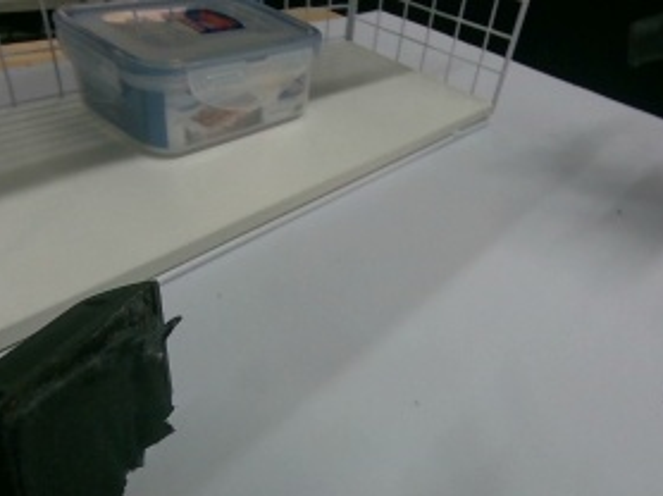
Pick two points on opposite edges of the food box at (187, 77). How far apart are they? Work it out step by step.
Actual size ≈ 12.5 cm
Endpoints: (77, 77), (311, 77)
Apparent size = 311 − 77 = 234 px
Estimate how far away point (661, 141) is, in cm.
44.5
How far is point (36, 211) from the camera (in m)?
0.224
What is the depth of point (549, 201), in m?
0.334
